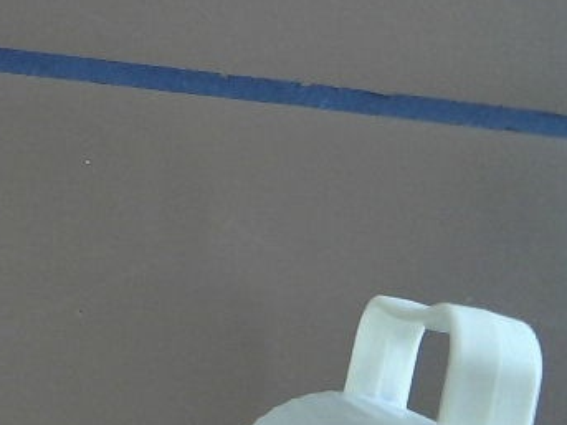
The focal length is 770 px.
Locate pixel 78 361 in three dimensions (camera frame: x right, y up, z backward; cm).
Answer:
(-8.0, -5.8, -29.3)

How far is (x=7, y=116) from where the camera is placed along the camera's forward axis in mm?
296

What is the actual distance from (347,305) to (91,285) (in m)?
0.10

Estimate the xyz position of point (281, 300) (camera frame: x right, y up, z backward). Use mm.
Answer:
(-1, -35, -310)

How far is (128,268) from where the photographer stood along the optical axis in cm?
30.0

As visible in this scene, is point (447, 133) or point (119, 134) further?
point (447, 133)

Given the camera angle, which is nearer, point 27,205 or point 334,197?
point 27,205

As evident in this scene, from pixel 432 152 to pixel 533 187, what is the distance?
44 mm

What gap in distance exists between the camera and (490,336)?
0.618ft

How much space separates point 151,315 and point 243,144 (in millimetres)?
78

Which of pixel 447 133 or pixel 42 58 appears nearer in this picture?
pixel 42 58

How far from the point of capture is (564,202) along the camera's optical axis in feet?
1.09

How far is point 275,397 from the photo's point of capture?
306 millimetres

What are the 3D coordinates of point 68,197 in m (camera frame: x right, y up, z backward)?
(-0.085, 0.006, -0.298)

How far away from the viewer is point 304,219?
1.030ft

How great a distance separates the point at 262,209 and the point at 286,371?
66 millimetres

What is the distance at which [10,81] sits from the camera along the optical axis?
0.30 metres

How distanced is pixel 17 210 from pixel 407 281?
15.9 cm

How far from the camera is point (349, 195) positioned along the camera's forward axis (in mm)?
318

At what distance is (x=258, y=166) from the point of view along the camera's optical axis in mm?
312

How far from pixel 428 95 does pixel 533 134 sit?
4.6cm
